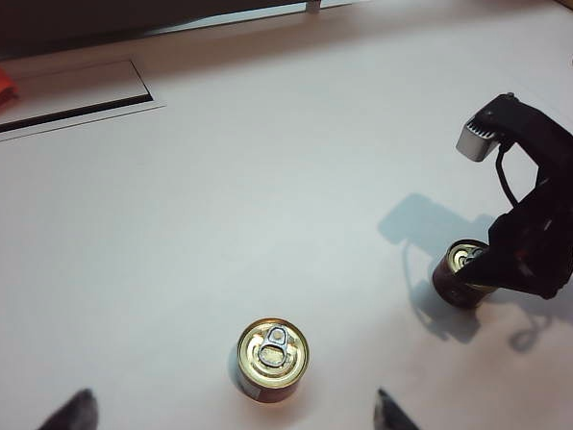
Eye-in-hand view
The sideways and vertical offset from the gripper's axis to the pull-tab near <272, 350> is 0.005 meters to the right and 0.157 meters down.
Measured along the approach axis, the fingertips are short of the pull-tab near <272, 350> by 0.179 meters.
